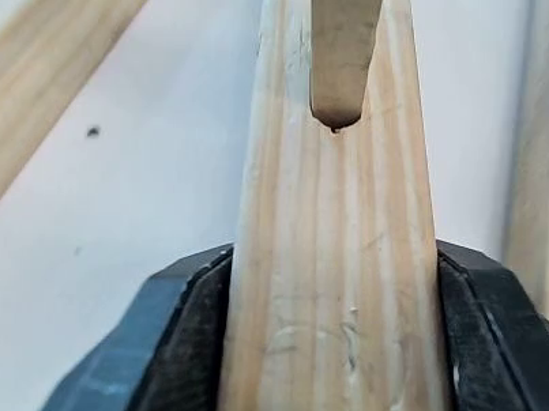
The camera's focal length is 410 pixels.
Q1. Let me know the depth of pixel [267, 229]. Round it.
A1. I'd say 9cm.

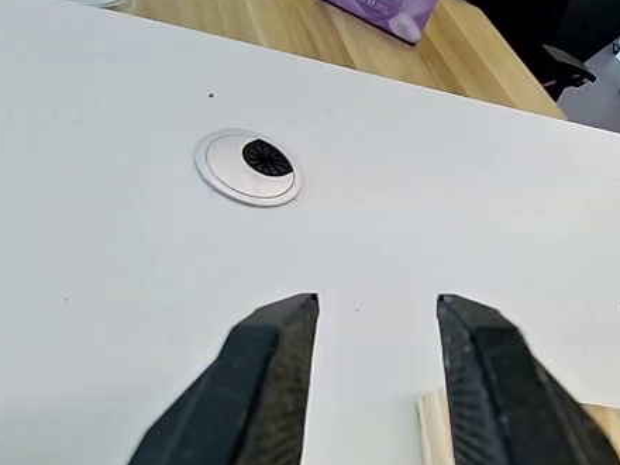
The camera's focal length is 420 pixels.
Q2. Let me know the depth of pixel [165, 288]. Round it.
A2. I'd say 20cm.

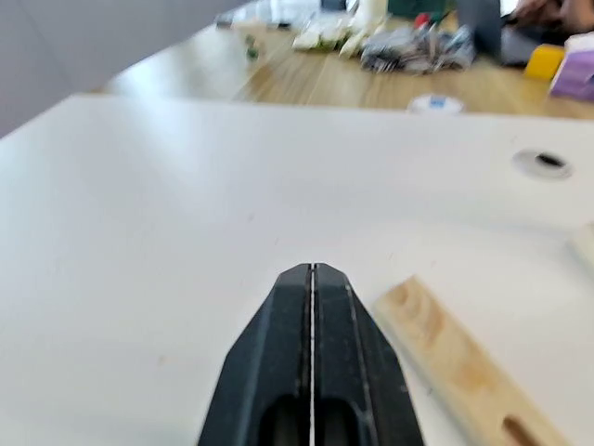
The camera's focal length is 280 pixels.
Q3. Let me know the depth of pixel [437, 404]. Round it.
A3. I'd say 16cm.

